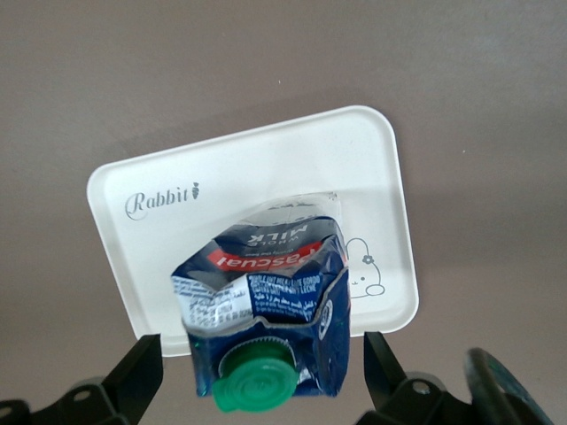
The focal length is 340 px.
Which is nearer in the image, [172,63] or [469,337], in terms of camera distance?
[172,63]

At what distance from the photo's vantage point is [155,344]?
0.466 ft

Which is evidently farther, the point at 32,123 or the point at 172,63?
the point at 32,123

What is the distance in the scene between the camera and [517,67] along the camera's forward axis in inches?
10.98

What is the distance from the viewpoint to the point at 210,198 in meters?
0.339

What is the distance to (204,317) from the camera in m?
0.138

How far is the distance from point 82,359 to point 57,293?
88 mm

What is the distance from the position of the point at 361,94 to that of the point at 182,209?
20.3cm

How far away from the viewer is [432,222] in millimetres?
318

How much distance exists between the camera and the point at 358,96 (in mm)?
301

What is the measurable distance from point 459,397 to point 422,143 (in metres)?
0.268

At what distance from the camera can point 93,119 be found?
341mm

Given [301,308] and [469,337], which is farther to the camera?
[469,337]

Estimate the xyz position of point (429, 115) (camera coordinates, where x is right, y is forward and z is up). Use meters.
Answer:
(0.125, 0.297, 0.086)

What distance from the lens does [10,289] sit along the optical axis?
1.331 ft

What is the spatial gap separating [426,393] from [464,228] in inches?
9.90

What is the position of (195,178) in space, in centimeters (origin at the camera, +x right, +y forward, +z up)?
(-8.8, 33.6, 3.5)
